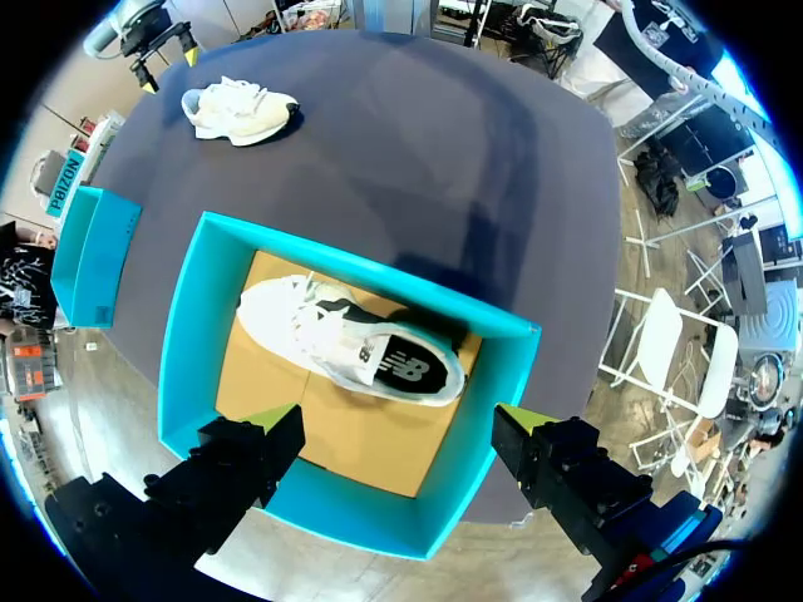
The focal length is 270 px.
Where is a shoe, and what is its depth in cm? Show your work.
Location: (308, 320)
Endpoints: (332, 380), (367, 311)
Span in the image = √((367 − 332)² + (380 − 311)²) = 77 px
True span ≈ 8.0 cm
Distance = focal length × true span ÷ span in the image = 270 × 8.0 ÷ 77 = 28.1 cm
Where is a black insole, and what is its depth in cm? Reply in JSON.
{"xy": [410, 369], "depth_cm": 30.5}
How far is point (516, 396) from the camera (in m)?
0.216
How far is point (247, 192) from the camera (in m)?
0.367
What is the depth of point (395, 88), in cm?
38.5
